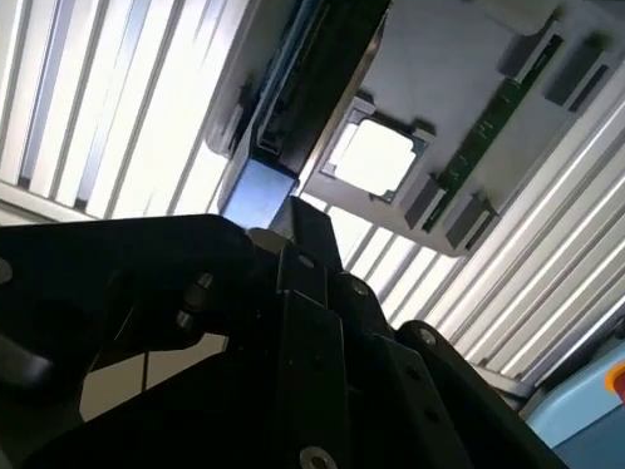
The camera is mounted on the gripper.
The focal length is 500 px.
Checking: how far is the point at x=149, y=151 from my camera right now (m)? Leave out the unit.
0.328
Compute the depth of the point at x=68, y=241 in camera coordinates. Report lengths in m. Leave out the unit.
0.085
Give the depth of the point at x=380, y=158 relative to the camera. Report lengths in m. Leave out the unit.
0.318
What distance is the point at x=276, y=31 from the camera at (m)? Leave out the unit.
0.294
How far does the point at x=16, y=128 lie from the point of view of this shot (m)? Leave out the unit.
0.315
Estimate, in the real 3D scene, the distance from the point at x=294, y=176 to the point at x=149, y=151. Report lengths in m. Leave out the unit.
0.186
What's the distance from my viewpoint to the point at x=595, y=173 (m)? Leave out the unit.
0.358
